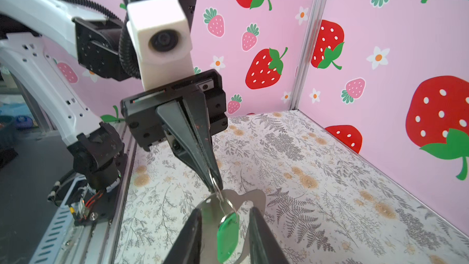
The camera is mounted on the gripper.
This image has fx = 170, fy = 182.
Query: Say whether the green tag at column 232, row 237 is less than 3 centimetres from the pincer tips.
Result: no
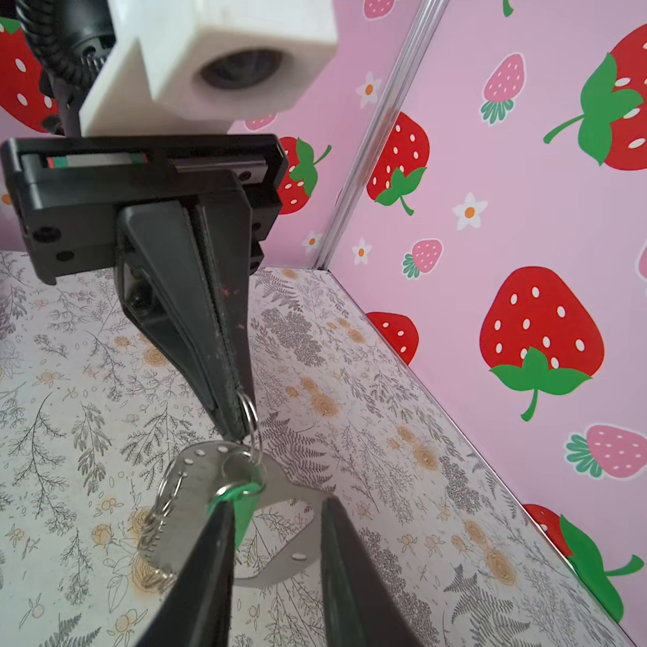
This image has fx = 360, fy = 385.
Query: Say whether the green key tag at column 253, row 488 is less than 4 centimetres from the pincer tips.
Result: yes
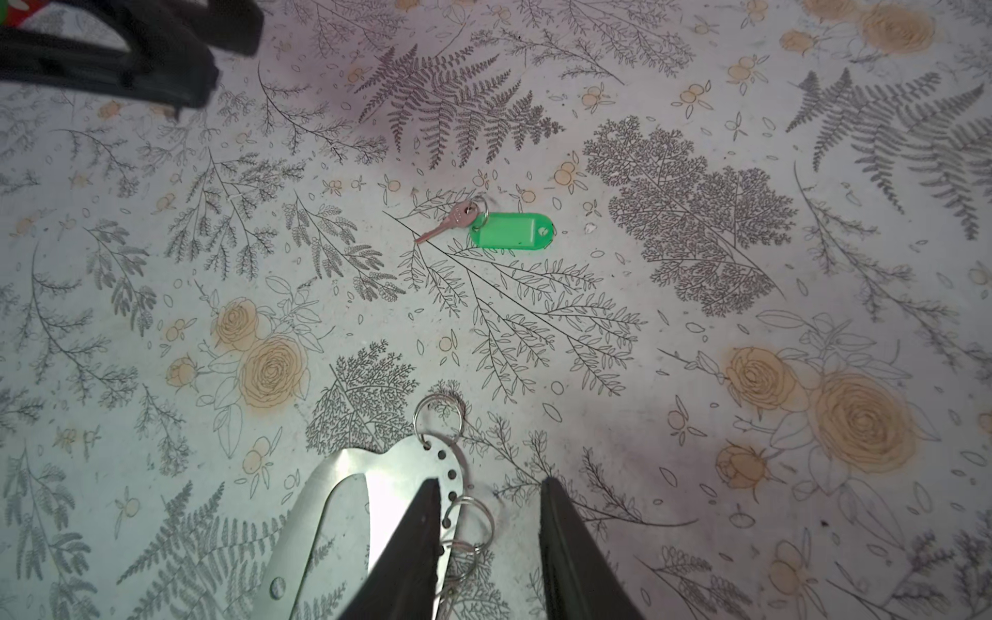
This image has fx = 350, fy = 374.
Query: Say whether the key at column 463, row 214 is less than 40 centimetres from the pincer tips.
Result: yes
